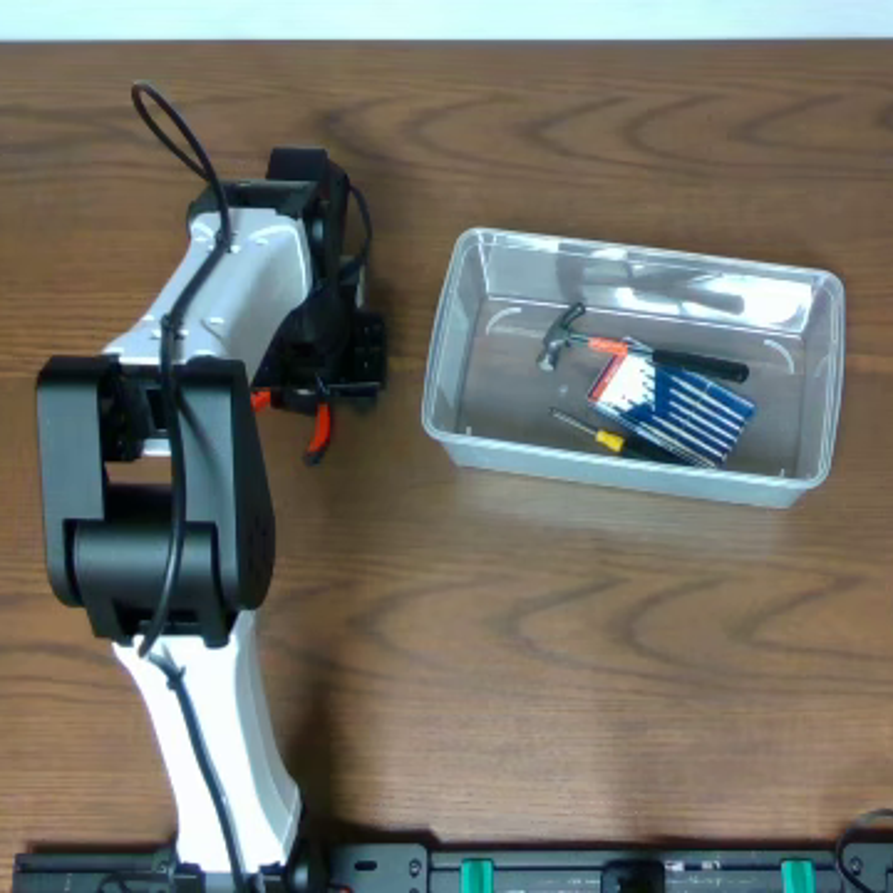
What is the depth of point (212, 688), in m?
0.59
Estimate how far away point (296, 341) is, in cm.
80.1
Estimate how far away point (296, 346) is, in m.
0.82
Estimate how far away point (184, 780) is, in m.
0.62
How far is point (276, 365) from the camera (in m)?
0.86
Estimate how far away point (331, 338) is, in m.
0.82
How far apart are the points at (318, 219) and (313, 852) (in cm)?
40.1
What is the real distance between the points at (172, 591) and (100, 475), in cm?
6.4
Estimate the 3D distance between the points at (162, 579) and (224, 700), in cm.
9.3
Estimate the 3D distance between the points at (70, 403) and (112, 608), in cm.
10.5
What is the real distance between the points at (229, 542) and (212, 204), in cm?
25.6
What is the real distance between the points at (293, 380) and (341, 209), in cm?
13.6
